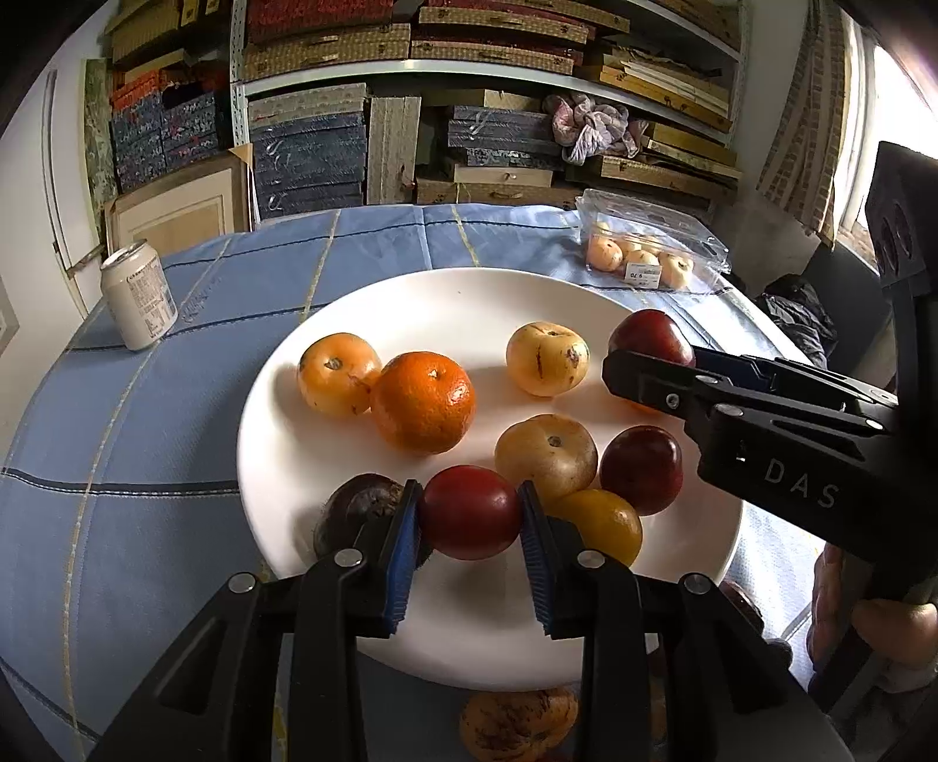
Q: If the dark fruit at pixel (639, 466) is handed over to where the orange-yellow fruit at pixel (421, 398) sits, which way does it travel in the image, left or right?
A) left B) right
A: A
Q: In image pixels, stepping by dx = x of the orange-yellow fruit at pixel (421, 398) minus x of the dark fruit at pixel (639, 466) moves you which way, left or right?
A) right B) left
A: B
